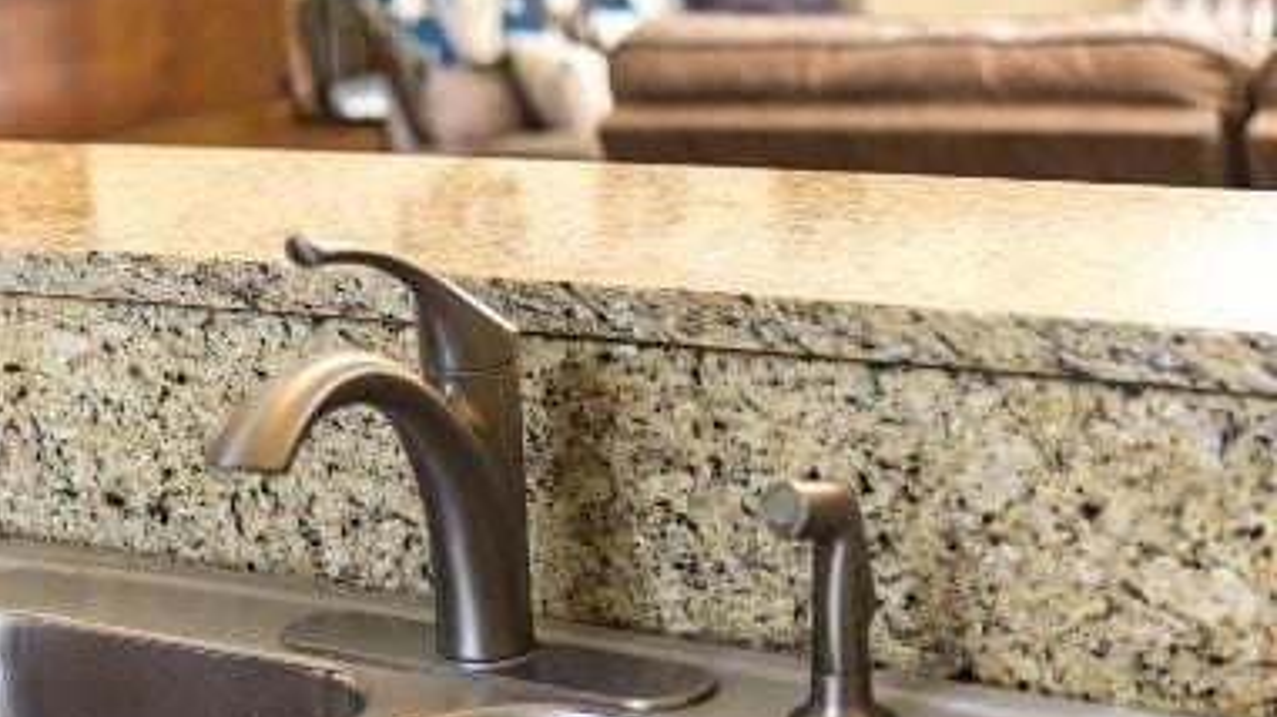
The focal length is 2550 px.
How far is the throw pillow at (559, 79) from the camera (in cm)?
611.7
